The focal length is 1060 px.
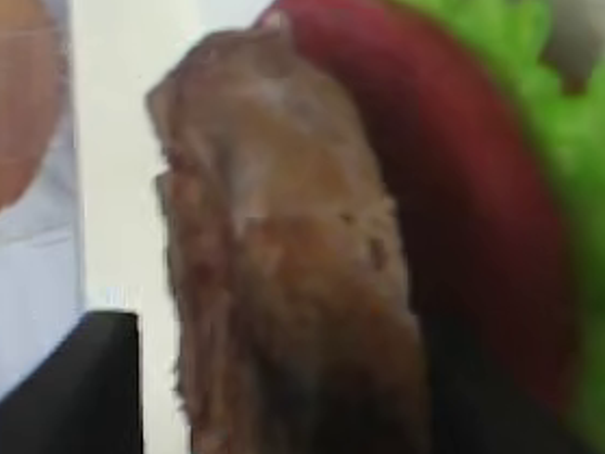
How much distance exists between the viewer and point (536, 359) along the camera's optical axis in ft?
0.415

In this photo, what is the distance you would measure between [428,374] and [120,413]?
0.031m

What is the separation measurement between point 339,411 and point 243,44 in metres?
0.048

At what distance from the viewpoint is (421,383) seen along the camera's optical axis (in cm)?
10.6

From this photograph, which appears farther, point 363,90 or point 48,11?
point 48,11

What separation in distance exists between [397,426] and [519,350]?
0.026 meters

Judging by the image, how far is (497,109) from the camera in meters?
0.127

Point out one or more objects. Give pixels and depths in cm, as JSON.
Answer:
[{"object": "red tomato slice", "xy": [456, 181], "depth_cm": 12.8}, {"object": "patty", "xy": [289, 376], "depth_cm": 10.6}]

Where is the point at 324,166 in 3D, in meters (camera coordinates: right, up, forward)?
(0.002, 0.006, 0.110)

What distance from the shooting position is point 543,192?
12.4 centimetres

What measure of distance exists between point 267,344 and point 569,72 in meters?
0.067

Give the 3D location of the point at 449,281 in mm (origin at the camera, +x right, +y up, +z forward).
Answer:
(18, -7, 133)

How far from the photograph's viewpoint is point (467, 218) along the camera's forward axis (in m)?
0.128

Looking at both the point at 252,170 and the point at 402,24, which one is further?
the point at 402,24

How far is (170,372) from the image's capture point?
0.970 feet

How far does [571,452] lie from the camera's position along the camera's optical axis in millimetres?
89

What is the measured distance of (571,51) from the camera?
0.483ft

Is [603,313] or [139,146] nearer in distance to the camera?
[603,313]
